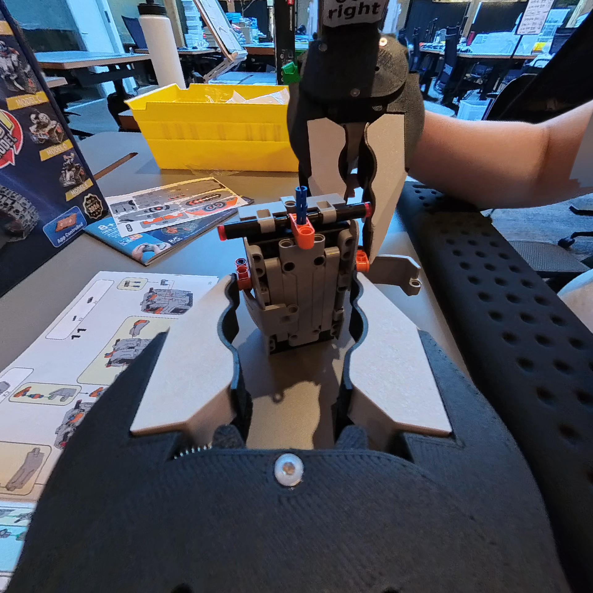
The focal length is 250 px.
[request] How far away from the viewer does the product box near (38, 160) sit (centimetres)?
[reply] Approximately 25.1 cm.
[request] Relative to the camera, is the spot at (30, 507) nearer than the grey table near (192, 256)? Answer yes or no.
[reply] Yes.
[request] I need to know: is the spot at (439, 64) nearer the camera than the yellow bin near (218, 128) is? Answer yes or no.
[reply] No.
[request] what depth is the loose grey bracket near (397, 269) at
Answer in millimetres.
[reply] Approximately 169 mm.
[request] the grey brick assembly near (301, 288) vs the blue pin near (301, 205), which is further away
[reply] The grey brick assembly.
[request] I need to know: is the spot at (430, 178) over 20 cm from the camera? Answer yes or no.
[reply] Yes.
